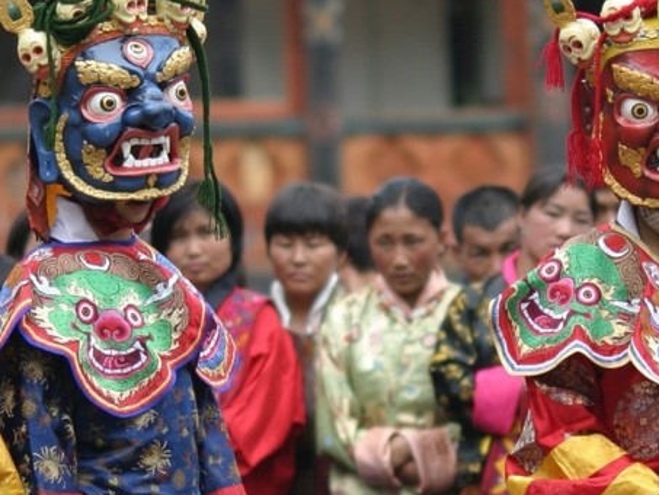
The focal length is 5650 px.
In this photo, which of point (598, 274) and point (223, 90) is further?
point (223, 90)

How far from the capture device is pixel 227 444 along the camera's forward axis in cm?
1238

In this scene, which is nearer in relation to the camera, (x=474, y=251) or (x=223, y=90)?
(x=474, y=251)

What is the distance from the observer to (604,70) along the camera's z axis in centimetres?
1228

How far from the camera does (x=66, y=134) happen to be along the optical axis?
12.1m

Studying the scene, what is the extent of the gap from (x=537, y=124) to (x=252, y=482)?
33.1ft

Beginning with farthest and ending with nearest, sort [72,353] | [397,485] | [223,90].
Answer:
[223,90] → [397,485] → [72,353]

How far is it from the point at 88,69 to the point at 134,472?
0.86 metres

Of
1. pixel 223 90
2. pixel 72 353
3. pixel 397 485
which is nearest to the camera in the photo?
pixel 72 353

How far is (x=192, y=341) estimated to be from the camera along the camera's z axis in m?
12.1

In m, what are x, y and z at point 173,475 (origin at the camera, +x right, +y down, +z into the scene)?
(-0.33, 0.48, 12.00)

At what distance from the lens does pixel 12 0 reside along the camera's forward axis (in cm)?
1206

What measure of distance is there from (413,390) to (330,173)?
9330 millimetres

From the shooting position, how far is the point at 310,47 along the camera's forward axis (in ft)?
81.5

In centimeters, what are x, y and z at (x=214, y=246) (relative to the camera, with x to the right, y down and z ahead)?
(-31, 0, 1537)

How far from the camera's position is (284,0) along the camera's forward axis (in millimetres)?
25295

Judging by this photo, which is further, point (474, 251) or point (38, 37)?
point (474, 251)

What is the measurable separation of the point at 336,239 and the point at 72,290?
4222 millimetres

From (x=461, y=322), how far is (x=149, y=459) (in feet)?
10.3

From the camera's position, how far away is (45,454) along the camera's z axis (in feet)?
38.4

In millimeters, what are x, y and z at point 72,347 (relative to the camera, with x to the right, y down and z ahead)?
(-536, 208, 11784)

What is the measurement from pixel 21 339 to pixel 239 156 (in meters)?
12.8

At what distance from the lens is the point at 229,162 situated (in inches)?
970
